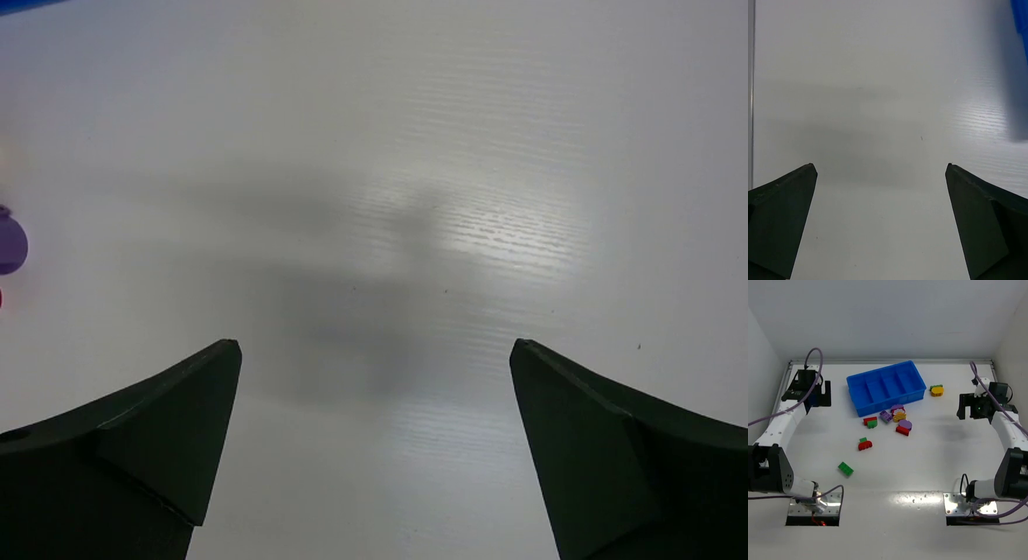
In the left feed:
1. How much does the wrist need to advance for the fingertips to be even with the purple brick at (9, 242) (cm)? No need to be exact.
11
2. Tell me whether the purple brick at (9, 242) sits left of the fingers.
yep
